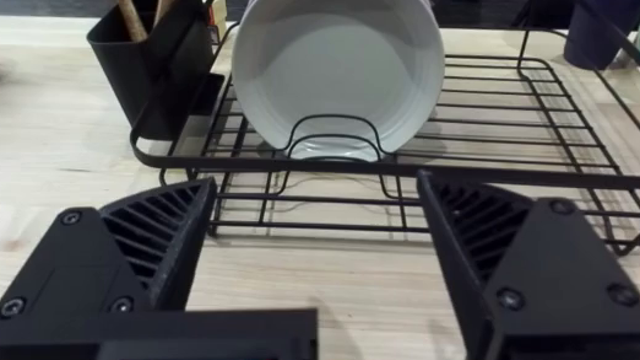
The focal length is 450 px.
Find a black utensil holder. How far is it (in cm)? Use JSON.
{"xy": [156, 68], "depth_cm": 35.5}
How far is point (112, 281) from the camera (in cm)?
11.7
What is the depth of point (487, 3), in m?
2.402
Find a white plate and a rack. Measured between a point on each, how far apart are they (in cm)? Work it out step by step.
White plate: at (339, 54), depth ≈ 38.3 cm
Rack: at (516, 133), depth ≈ 45.7 cm
Gap in the image plane ≈ 19.7 cm
Depth gap = 45.7 - 38.3 = 7.4 cm
Distance = √(gap in the image plane² + depth gap²) = √(19.7² + 7.4²) = 21.0 cm
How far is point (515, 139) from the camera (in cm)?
44.9
